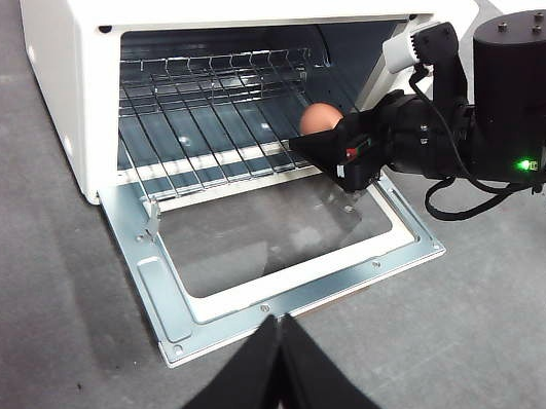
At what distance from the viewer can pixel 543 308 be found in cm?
51.6

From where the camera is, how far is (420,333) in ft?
1.476

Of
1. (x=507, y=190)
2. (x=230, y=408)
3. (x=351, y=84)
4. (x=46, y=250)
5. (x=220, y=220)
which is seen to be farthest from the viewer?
(x=351, y=84)

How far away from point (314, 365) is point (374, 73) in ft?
1.367

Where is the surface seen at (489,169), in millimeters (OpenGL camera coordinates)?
(165, 27, -354)

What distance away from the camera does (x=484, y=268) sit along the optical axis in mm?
529

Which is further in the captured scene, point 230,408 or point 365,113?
point 365,113

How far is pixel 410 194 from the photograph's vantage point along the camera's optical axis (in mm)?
571

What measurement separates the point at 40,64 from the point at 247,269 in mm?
269

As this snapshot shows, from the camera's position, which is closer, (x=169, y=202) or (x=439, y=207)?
(x=169, y=202)

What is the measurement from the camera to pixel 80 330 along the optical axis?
364 millimetres

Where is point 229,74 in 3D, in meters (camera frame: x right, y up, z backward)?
(-0.051, 0.155, -0.561)

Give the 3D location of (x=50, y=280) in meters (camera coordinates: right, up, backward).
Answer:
(-0.180, -0.062, -0.383)

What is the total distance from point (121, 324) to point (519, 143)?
33.0cm

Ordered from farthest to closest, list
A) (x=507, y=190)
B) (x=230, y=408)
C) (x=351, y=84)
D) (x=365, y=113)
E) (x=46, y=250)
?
(x=351, y=84) > (x=365, y=113) > (x=46, y=250) > (x=507, y=190) > (x=230, y=408)

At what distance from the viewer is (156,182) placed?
1.381 ft

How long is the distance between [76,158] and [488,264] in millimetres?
449

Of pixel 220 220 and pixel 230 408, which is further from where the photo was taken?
pixel 220 220

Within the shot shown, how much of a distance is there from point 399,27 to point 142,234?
0.290 metres

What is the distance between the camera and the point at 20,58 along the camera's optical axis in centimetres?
53.0

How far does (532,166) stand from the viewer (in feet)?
1.093

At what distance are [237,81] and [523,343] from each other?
0.427 meters

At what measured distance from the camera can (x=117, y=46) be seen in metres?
0.291
